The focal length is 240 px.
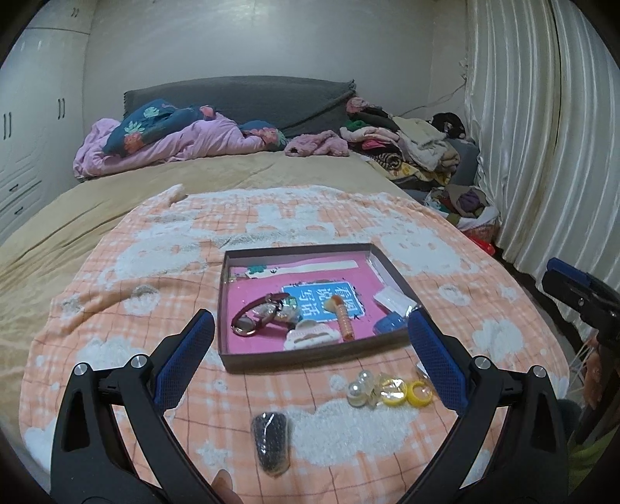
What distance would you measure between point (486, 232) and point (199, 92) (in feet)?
8.176

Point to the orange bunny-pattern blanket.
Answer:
(155, 271)

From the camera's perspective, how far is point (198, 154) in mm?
1279

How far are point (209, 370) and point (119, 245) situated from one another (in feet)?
1.408

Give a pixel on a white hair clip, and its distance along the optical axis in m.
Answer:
[310, 335], 0.297 m

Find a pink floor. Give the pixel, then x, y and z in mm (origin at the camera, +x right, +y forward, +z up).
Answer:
(232, 295), at (-129, 381, -81)

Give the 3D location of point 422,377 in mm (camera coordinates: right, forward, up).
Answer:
(155, 263, -178)

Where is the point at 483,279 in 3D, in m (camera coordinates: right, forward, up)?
(0.413, 0.455, -0.077)

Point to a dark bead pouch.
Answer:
(270, 436)

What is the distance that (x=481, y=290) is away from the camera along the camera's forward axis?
1.391 feet

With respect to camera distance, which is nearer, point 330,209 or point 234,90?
point 330,209

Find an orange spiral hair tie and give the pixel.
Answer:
[343,314]

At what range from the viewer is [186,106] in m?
1.582

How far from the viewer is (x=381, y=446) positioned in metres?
0.194

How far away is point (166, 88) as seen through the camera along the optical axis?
1511mm

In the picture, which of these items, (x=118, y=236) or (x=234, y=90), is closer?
(x=118, y=236)

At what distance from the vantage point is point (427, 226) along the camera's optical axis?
67.8 centimetres

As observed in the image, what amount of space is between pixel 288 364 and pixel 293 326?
0.224 feet

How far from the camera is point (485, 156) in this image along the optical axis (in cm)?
145.0

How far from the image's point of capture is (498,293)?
0.413 m

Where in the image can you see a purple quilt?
[174, 140]

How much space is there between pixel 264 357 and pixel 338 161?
4.170 feet

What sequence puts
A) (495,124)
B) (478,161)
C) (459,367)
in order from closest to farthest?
1. (459,367)
2. (495,124)
3. (478,161)
